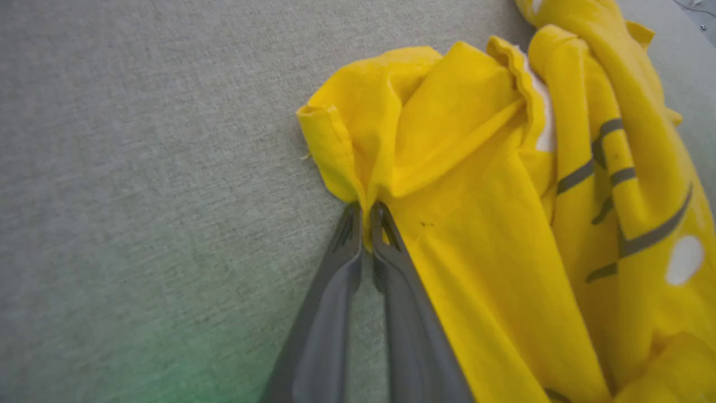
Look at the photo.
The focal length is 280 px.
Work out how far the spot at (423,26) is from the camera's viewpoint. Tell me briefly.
Depth: 0.146 m.
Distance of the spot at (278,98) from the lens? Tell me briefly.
The spot at (278,98) sits about 0.114 m away.
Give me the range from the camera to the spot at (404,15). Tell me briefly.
I'd say 0.144 m.
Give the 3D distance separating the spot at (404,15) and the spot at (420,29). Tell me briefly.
My estimate is 0.011 m.
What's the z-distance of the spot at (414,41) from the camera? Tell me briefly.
0.141 m.
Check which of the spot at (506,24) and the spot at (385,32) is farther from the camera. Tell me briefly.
The spot at (506,24) lies farther out.
